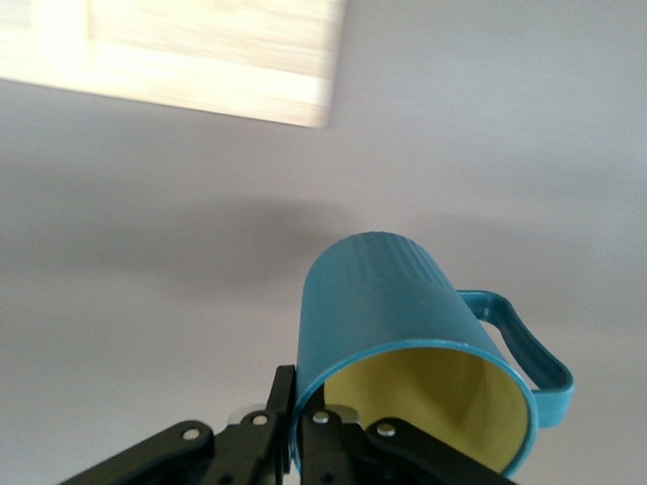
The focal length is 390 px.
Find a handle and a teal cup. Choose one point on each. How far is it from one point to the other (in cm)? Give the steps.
Handle: pixel (492, 308), depth ≈ 20.6 cm
Teal cup: pixel (396, 344), depth ≈ 12.3 cm
Offset in the image plane ≈ 6.6 cm
Depth offset = 20.6 - 12.3 = 8.3 cm
Total distance = sqrt(offset in the image plane^2 + depth offset^2) = sqrt(6.6^2 + 8.3^2) = 10.6 cm
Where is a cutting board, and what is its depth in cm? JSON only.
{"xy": [253, 60], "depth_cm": 28.3}
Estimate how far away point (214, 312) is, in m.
0.363
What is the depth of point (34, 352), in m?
0.368
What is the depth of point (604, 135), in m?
0.318
